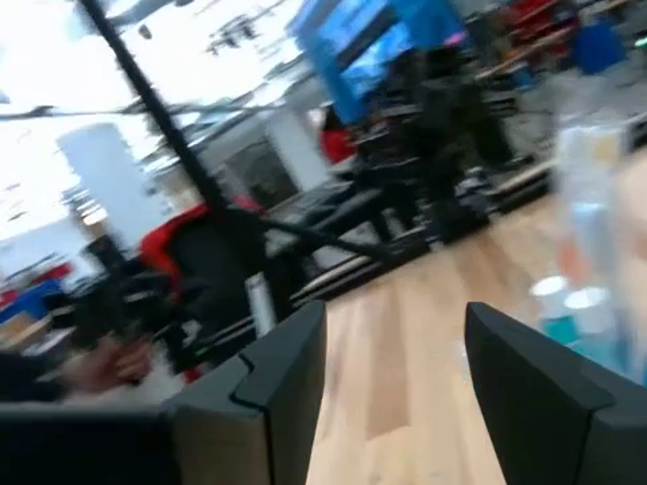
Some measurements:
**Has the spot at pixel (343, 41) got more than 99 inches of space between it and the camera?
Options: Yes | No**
No

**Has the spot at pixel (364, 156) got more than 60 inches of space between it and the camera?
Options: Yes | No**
No

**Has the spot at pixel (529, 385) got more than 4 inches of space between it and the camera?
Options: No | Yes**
No

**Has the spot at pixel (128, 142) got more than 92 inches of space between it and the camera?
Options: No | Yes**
Yes

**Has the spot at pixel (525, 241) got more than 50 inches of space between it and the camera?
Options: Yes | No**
No

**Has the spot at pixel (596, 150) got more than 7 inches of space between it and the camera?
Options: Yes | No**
Yes

